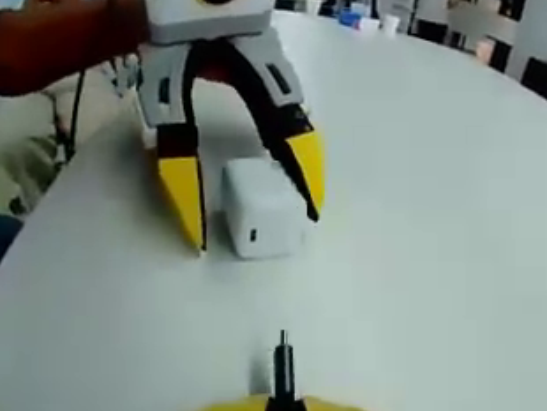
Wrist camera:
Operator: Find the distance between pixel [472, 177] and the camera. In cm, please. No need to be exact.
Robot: About 33 centimeters
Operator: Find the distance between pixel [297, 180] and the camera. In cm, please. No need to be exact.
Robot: About 22 centimeters
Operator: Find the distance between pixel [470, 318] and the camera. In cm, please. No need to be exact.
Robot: About 18 centimeters
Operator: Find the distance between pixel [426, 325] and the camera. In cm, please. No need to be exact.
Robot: About 17 centimeters
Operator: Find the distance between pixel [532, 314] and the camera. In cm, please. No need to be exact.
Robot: About 18 centimeters
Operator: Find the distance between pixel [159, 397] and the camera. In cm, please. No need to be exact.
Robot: About 12 centimeters
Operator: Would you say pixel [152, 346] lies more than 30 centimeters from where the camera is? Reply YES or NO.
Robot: NO
